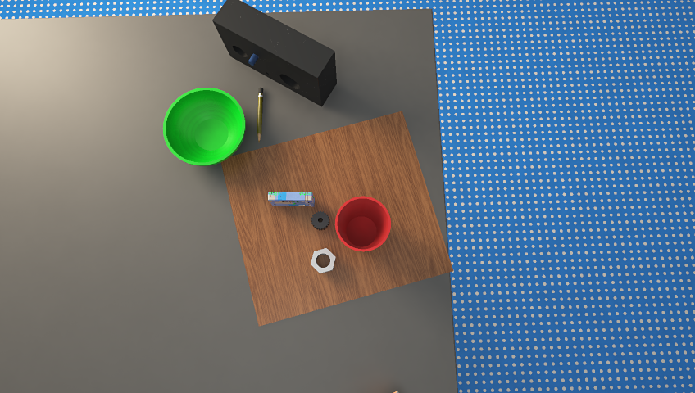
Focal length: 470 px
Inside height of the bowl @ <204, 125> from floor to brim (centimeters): 4 centimetres
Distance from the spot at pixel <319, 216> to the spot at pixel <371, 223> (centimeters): 8 centimetres
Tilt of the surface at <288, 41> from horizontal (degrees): 0 deg
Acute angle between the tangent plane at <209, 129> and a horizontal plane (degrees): 0 deg
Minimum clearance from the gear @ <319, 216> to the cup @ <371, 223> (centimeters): 2 centimetres
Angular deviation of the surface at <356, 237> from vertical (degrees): 90 deg
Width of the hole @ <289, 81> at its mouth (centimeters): 4 centimetres
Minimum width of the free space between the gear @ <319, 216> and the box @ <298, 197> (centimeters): 1 centimetre
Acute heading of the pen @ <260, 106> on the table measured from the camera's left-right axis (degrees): 90 deg
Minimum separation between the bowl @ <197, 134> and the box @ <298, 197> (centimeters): 8 centimetres
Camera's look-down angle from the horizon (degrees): 78 deg
